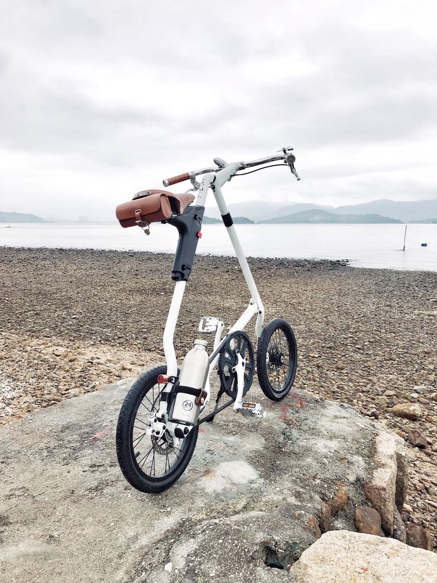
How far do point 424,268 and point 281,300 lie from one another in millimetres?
17564

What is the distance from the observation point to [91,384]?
562 centimetres

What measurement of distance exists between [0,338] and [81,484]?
5.57 meters

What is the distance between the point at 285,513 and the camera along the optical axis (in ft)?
8.54

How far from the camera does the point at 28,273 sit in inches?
675

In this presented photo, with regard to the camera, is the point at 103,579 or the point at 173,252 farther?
the point at 173,252

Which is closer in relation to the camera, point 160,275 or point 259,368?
point 259,368

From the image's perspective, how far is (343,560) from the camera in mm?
2059

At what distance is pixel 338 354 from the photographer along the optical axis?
754 cm

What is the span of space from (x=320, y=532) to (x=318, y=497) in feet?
0.75

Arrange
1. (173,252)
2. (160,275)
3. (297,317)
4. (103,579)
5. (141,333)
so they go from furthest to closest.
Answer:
(173,252) → (160,275) → (297,317) → (141,333) → (103,579)

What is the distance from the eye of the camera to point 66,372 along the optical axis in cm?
598

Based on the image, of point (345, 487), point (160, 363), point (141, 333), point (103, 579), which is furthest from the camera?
point (141, 333)

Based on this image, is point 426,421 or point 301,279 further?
point 301,279

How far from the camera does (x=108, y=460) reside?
3201 millimetres

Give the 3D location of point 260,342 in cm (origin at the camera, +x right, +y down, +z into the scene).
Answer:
(43, 52, 404)

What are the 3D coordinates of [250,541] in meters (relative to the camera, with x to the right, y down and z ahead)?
(0.18, 1.44, 2.30)

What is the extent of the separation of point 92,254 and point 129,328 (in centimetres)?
2276

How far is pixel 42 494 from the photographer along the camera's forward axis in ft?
9.25

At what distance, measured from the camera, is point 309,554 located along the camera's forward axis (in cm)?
213

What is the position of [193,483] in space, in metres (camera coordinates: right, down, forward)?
(-0.18, 1.38, 2.88)

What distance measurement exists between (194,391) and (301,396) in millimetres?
2168

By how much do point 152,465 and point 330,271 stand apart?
21.1m
